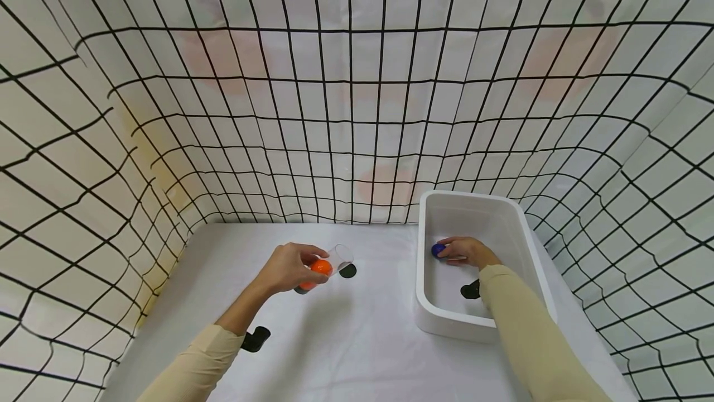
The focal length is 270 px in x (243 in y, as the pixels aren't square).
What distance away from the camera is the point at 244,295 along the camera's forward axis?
387 millimetres

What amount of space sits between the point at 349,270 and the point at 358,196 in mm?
214

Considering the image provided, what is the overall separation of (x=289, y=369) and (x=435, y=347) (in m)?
0.301

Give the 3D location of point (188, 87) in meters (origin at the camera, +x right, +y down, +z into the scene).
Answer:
(-0.321, -0.250, 0.530)

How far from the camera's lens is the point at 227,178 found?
719 millimetres

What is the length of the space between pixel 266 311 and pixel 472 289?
464mm

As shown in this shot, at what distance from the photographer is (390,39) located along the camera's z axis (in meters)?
0.441

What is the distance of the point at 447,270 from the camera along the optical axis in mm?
692

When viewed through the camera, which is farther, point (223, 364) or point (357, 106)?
point (357, 106)

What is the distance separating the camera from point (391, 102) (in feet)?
1.691

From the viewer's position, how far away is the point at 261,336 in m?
0.413

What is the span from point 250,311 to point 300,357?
252mm

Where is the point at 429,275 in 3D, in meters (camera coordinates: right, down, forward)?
(0.196, 0.204, 0.672)

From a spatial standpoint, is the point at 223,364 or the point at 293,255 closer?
the point at 223,364

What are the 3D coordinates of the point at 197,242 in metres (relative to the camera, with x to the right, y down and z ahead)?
(-0.443, 0.127, 0.775)

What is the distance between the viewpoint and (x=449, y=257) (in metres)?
0.705

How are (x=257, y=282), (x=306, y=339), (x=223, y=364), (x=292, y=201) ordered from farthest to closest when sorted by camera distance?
(x=292, y=201), (x=306, y=339), (x=257, y=282), (x=223, y=364)

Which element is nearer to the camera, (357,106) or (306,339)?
(357,106)

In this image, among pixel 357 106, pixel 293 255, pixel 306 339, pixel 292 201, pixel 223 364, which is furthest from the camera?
pixel 292 201

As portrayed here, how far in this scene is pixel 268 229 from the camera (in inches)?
32.48

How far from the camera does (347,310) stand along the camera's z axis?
0.628 metres

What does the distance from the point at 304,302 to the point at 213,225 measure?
1.347ft

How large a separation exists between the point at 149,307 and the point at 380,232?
59.6 centimetres
